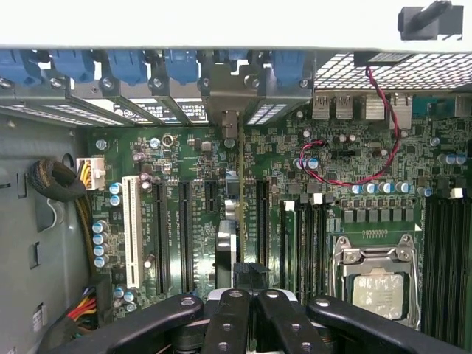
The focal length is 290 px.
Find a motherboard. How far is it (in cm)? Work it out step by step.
Position in the image: (192, 187)
Edges: (93, 225), (433, 213)
Apparent size = sqrt((433 - 93)^2 + (225 - 213)^2) = 340 px
Physical size: about 27.8 cm
Distance = focal length * physical size / apparent size = 290 * 27.8 / 340 = 23.7 cm
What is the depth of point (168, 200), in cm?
23.1
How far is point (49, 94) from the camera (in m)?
0.118
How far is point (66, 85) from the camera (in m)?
0.118
